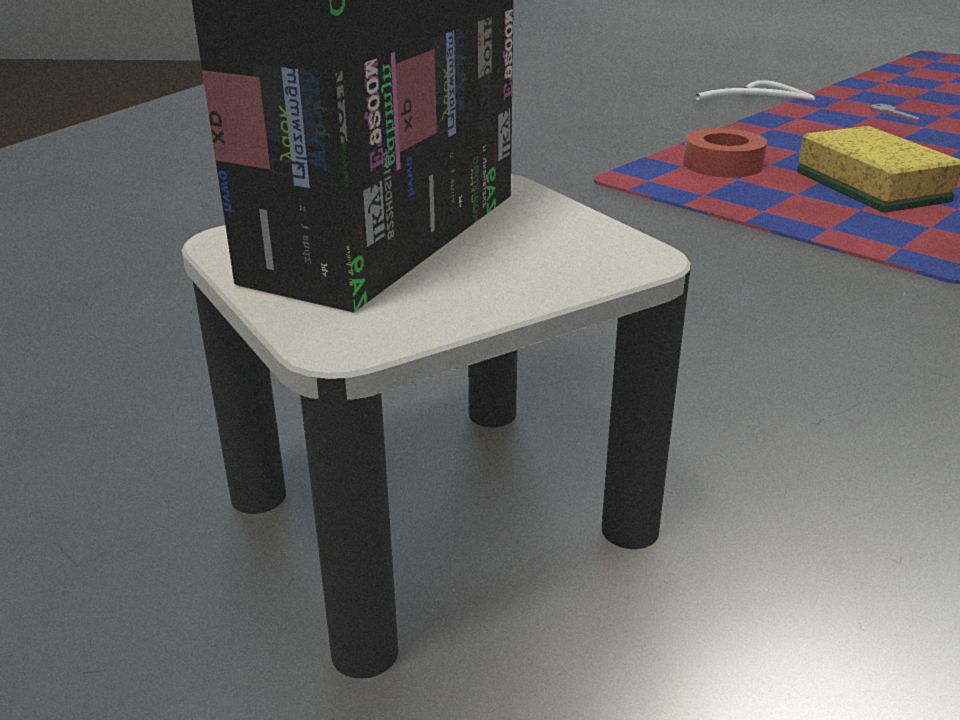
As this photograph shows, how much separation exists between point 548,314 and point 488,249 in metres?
0.047

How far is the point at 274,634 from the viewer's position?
28.3 cm

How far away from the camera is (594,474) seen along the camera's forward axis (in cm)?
35.3

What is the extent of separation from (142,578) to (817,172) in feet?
1.714

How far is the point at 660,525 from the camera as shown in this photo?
327 mm

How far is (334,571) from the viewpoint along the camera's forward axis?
24.9cm

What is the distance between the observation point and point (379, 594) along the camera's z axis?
0.838 feet

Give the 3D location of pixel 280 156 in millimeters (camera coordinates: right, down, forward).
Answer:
(-50, -51, 232)

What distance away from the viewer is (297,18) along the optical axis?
0.694 feet

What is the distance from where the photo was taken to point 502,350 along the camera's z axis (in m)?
0.240

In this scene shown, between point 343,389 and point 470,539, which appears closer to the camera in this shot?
point 343,389

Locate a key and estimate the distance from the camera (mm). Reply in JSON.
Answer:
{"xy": [892, 111], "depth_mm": 792}

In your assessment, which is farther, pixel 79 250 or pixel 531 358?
pixel 79 250

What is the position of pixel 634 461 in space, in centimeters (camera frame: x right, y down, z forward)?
(5.0, 3.3, 29.8)

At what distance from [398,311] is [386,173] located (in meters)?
0.037

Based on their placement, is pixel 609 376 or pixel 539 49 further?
pixel 539 49

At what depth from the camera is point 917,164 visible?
58.4 centimetres

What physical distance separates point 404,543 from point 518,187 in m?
0.133
